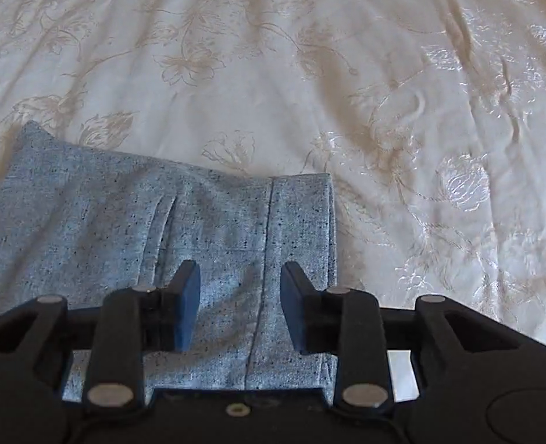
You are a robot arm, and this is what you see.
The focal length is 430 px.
Operator: Quick one: point [49, 263] or point [127, 131], which is farther out from the camera?
Robot: point [127, 131]
Operator: Of point [47, 192] and point [238, 396], is the latter farther from the camera? (Y/N)
Robot: N
Operator: distance from point [302, 74] to point [175, 207]?
Robot: 183 mm
Operator: Would you say point [175, 207] lies more than 200 mm from where the camera is? (Y/N)
Robot: Y
Operator: i need the depth for point [302, 74]
Robot: 399 mm
Operator: What distance separates point [49, 263] from point [238, 396]?
Robot: 283 mm
Operator: What's the z-distance of point [299, 47] from the camera?
Robot: 421 mm
